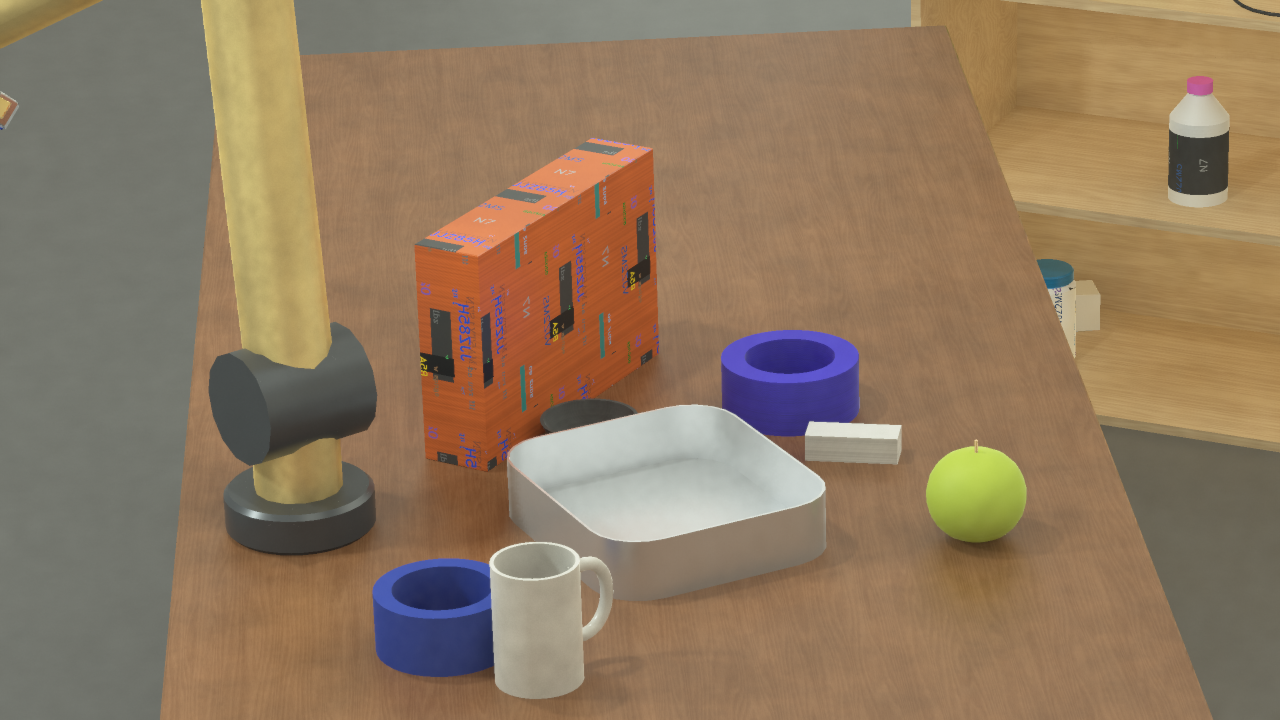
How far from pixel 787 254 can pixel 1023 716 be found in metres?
0.938

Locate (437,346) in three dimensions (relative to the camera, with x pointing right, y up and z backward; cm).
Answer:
(-16.5, 1.1, -360.8)

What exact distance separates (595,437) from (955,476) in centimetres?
31.9

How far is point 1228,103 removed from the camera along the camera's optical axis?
5.344 metres

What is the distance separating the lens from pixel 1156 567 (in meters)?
4.857

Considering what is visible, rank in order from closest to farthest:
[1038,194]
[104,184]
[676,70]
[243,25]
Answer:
[243,25] < [676,70] < [1038,194] < [104,184]

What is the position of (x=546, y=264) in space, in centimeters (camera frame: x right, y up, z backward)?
(-7.7, 7.9, -365.2)

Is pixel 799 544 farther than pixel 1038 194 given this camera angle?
No

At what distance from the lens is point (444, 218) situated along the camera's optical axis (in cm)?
417.0

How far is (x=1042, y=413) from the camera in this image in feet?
12.157

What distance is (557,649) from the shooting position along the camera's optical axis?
323.8cm

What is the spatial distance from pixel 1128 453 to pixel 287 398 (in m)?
1.897

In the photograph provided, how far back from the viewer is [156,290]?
5.706 meters

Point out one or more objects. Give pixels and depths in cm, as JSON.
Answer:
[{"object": "box", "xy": [536, 301], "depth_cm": 364.8}]

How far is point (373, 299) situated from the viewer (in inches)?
156.95

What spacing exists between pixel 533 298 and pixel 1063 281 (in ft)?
5.799

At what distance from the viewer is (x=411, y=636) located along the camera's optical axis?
10.759ft
